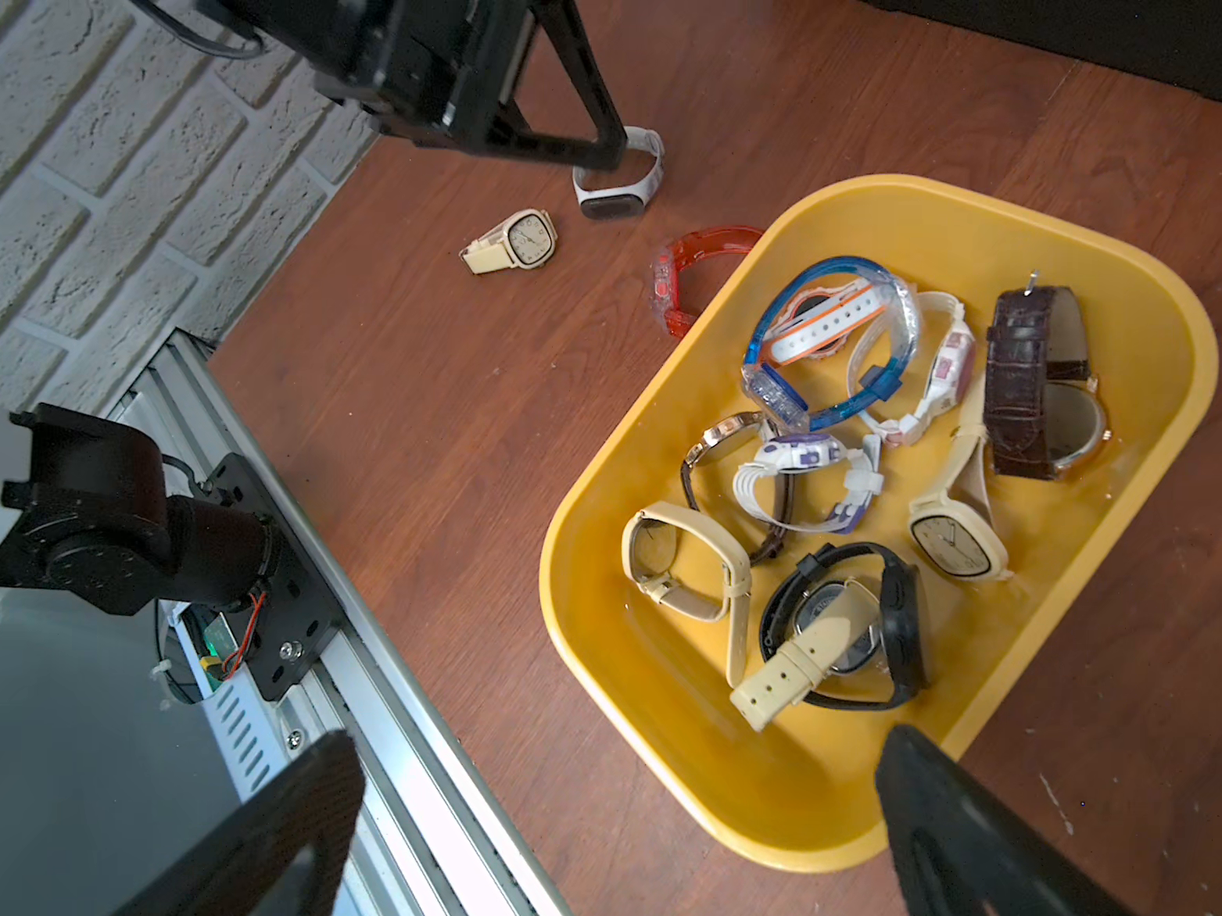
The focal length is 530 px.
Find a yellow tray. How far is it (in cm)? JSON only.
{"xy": [780, 792], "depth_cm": 21.0}
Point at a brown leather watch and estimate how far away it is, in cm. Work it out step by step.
Position in the image: (1035, 356)
Edges: (1017, 290), (1056, 477)
Size in pixels = √((1056 - 1017)² + (477 - 290)²) = 191 px
Physical size ≈ 7.3 cm
Depth = focal length · physical size / size in pixels = 530 · 7.3 / 191 = 20.3 cm
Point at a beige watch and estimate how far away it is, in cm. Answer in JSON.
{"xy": [650, 538], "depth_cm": 26.8}
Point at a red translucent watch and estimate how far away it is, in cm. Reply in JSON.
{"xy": [733, 239], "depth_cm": 31.4}
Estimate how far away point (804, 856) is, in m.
0.167
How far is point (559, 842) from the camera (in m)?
0.259
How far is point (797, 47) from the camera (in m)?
0.359
